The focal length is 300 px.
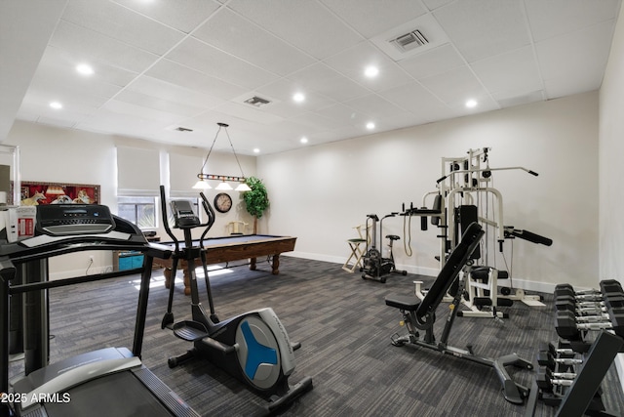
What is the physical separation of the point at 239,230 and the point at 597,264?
24.2 ft

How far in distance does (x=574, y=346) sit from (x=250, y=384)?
6.33 feet

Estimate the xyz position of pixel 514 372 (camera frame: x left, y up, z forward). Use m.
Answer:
(-1.64, -1.33, 2.40)

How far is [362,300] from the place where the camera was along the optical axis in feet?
14.1

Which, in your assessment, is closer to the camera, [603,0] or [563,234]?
[603,0]

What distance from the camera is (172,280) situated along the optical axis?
99.7 inches

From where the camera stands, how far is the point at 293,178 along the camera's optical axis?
8.14 m

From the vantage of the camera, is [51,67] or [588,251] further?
[588,251]

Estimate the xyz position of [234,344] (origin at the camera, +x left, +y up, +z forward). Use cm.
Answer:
(59, -103, 225)

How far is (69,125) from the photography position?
554 cm

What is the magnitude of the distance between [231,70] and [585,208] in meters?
5.15

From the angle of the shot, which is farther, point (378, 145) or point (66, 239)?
point (378, 145)

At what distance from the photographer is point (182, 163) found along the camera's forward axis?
735cm

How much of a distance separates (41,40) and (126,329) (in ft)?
9.19

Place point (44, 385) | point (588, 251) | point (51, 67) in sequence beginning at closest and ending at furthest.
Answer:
point (44, 385)
point (51, 67)
point (588, 251)

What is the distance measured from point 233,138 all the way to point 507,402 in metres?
6.29

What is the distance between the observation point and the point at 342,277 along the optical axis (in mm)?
5711

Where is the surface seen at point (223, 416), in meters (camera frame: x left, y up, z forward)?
(0.57, -1.34, 1.91)

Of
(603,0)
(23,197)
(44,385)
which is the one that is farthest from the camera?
(23,197)

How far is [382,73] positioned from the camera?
11.7 feet

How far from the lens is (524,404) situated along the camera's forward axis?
198 centimetres

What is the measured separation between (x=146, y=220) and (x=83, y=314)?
3489 millimetres

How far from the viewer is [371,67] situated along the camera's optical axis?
342 centimetres
